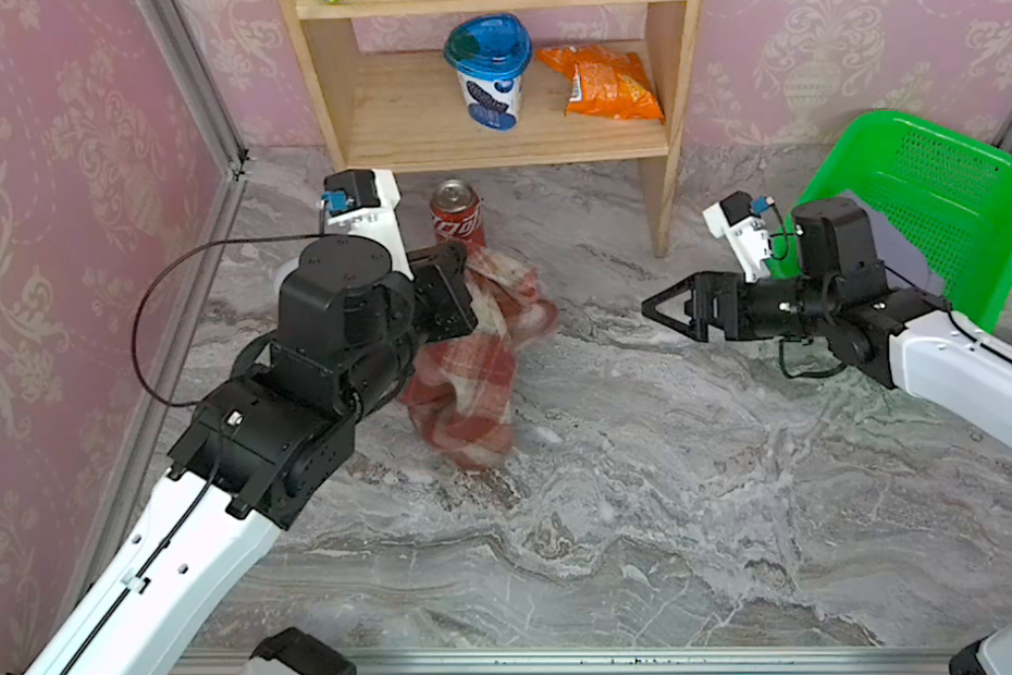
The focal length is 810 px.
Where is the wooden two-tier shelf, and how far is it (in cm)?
(384, 115), 97.3 cm
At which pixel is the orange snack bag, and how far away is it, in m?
(611, 81), 0.923 m
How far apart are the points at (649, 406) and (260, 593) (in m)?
0.462
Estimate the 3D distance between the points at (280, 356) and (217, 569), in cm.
12.5
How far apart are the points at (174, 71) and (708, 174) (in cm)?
76.5
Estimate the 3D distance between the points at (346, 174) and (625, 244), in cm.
59.7
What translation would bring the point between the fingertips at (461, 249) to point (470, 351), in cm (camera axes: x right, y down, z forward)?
0.3, 9.4, 3.7
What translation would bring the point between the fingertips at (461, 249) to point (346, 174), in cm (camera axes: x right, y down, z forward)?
-6.7, -5.8, -11.8
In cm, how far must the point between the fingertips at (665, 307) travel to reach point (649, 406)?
17.2
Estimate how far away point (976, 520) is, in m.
0.877
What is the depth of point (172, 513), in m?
0.451
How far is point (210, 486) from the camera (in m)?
0.457
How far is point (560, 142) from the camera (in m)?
0.941
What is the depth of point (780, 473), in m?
0.911
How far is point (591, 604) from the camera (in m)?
0.828
